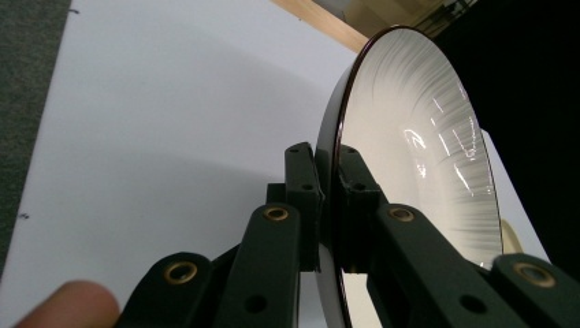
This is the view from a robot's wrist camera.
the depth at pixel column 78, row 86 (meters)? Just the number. 0.160
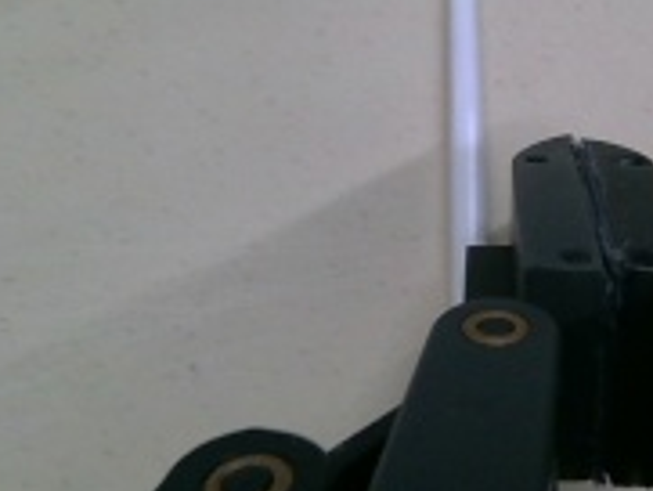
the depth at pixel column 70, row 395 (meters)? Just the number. 0.100
